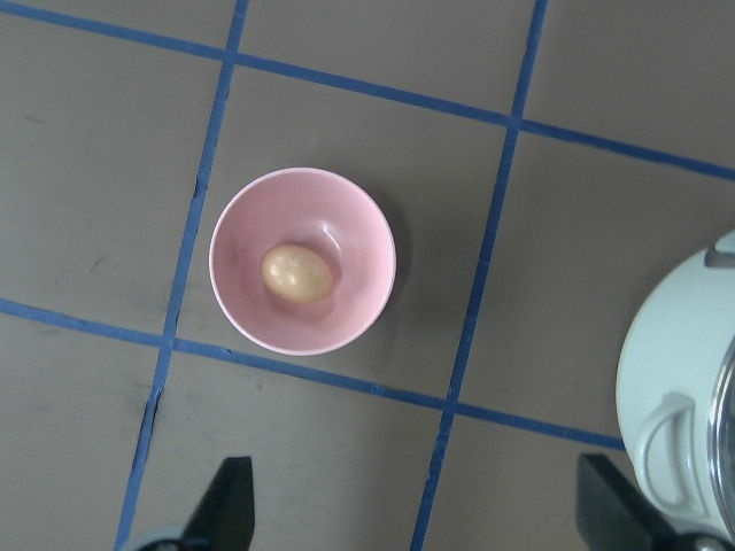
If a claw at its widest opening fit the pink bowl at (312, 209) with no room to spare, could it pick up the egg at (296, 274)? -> Yes.
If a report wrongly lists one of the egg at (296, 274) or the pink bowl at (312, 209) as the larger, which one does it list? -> The egg.
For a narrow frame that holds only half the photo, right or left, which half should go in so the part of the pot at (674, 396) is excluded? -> Left.
